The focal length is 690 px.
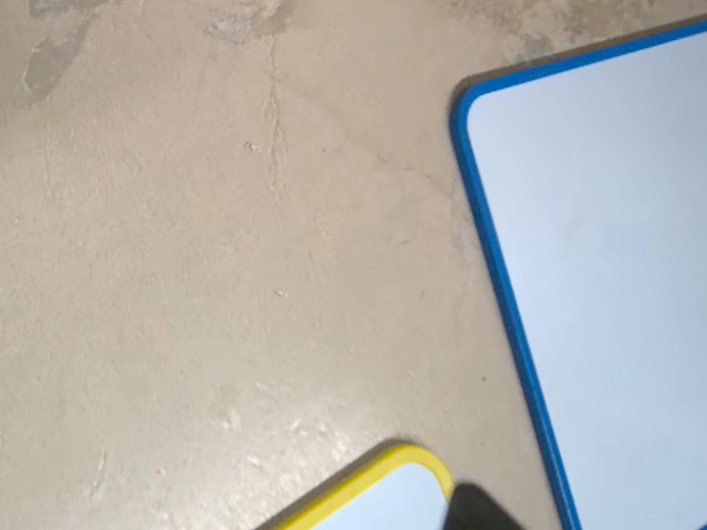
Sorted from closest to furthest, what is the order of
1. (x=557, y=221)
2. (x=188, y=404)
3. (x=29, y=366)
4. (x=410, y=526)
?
(x=29, y=366) < (x=188, y=404) < (x=410, y=526) < (x=557, y=221)

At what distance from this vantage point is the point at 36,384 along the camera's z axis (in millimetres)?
219

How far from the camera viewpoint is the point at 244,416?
261 mm

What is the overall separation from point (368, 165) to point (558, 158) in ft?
0.340

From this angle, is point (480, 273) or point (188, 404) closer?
point (188, 404)

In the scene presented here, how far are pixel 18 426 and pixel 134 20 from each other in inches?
5.48

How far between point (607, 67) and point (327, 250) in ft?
0.603

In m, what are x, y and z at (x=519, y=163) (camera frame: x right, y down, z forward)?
(0.070, -0.045, 0.340)

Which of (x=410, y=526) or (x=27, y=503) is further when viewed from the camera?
(x=410, y=526)

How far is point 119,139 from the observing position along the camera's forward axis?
0.234 m

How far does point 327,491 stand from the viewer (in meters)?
0.280

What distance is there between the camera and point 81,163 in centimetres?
22.6

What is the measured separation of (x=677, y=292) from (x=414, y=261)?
0.151 metres

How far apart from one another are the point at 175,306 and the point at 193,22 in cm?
10.1

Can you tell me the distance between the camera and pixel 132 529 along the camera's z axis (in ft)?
0.780

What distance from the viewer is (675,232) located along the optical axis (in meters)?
0.395

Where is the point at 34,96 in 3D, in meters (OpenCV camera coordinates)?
(-0.110, -0.053, 0.217)

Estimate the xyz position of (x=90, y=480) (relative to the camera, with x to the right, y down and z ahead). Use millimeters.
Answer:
(-88, 67, 229)

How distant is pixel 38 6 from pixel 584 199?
0.857ft

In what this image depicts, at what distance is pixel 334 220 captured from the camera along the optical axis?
0.285 metres

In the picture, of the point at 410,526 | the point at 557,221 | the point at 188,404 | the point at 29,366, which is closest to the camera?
the point at 29,366

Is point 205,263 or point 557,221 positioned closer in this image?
point 205,263

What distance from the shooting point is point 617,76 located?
38.0 cm
